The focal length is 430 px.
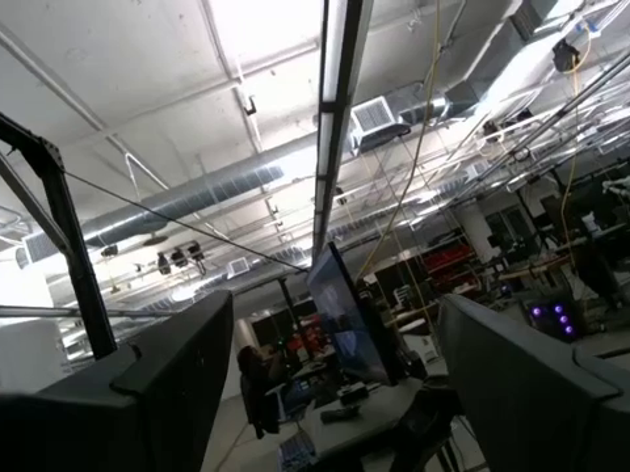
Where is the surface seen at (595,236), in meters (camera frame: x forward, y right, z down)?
(4.584, 2.950, 0.007)

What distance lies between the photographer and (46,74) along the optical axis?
93.08 inches

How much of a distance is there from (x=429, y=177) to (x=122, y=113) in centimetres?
381.7

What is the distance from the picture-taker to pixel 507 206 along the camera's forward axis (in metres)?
5.56

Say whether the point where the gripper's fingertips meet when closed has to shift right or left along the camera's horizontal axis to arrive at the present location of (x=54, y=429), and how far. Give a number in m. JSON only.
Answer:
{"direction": "left", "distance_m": 0.032}

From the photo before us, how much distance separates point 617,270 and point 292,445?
4626 mm

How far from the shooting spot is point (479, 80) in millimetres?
4057

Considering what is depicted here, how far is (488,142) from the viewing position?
17.980 feet

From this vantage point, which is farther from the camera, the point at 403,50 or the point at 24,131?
the point at 403,50

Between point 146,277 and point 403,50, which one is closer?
point 403,50

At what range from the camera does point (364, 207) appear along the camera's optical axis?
5.55 metres

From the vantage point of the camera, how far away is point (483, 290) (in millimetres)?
5469

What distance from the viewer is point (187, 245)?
521.8 centimetres

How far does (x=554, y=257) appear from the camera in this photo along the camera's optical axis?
16.483 feet

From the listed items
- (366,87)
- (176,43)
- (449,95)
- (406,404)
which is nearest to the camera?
(406,404)

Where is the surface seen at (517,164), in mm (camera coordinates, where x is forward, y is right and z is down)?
(5495, 2566, -907)

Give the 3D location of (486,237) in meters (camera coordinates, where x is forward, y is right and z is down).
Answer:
(5.552, 2.192, 0.025)

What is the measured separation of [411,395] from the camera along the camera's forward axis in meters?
1.48

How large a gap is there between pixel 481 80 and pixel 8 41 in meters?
3.70

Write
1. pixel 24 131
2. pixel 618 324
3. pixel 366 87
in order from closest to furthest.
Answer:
pixel 24 131 → pixel 366 87 → pixel 618 324

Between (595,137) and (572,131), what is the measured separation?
289 millimetres

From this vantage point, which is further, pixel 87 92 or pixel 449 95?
pixel 449 95

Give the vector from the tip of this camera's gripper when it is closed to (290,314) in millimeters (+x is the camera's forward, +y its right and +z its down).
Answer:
(5025, -303, 921)

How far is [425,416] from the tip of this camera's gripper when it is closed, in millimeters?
553

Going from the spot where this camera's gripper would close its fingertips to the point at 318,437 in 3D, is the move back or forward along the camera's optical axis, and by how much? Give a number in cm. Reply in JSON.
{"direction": "forward", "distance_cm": 134.0}

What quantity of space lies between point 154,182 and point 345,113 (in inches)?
87.25

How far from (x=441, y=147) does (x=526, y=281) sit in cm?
199.6
